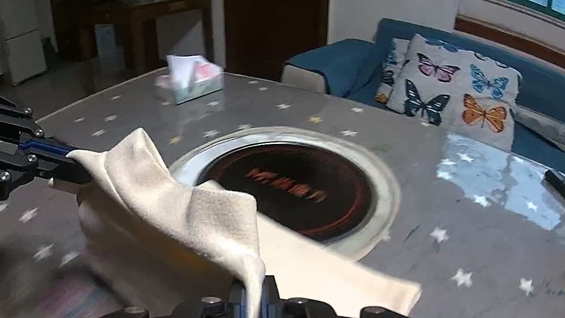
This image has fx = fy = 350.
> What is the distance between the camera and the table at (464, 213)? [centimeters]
41.5 centimeters.
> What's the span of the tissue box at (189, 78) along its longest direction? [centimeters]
15.0 centimeters.
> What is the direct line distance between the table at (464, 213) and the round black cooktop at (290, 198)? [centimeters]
24.4 centimeters.
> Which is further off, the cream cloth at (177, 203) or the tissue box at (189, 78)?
The tissue box.
